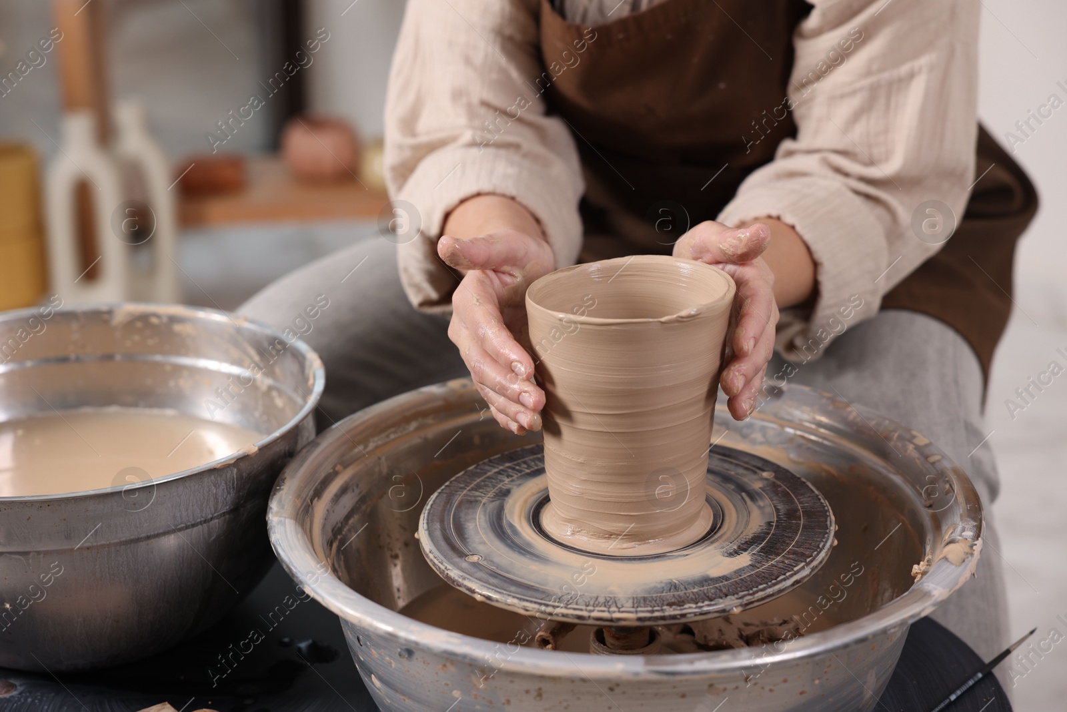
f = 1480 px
Query: To grasp the shirt cuff at pixel (x=831, y=253), what opening width is needed?
Result: 4.6 in
Query: Across, is the wet clay vessel bigger than 5 in? Answer yes or no.
Result: No
Query: Length of the pottery wheel?
Result: 9.2 in
Query: At what distance from the camera does the pottery wheel appear?
Result: 32.4 in
